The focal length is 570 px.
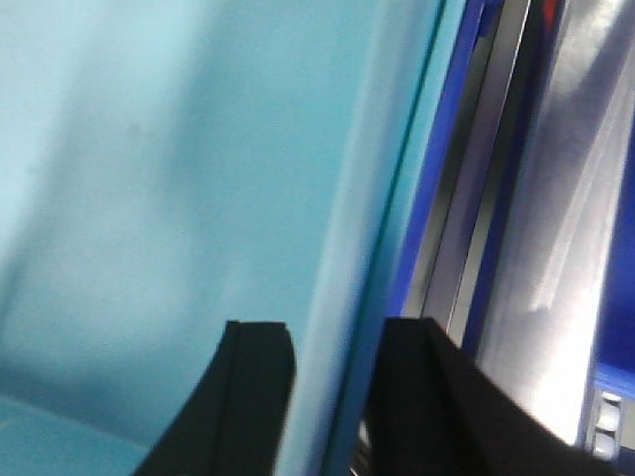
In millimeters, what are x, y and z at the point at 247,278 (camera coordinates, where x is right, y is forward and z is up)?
(-23, 189, -13)

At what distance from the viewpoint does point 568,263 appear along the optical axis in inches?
7.58

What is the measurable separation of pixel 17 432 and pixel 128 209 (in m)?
0.078

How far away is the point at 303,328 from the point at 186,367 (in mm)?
41

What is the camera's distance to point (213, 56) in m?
0.192

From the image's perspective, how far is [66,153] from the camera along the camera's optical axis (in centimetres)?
19.7

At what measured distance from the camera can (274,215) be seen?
0.188 m

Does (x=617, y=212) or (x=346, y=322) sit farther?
(x=617, y=212)

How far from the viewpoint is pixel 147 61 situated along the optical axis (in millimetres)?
195

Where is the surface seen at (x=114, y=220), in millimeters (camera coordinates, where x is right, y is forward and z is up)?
(-69, 196, 6)

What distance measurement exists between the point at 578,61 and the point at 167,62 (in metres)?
0.154

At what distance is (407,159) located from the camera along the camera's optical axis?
11.0cm

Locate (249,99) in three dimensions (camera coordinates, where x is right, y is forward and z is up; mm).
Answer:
(-23, 190, 47)

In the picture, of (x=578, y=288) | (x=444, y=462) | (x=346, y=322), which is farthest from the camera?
(x=578, y=288)

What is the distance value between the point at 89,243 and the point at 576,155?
17.5cm

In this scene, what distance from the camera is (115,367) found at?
0.632ft

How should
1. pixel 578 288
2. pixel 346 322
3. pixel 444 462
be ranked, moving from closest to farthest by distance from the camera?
pixel 444 462 < pixel 346 322 < pixel 578 288

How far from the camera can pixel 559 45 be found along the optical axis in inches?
8.66

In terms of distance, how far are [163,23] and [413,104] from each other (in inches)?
4.74

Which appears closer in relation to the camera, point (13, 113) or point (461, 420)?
point (461, 420)

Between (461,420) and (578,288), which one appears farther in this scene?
(578,288)

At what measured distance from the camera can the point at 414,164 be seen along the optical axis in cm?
11.0

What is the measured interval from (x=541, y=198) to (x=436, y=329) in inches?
4.51
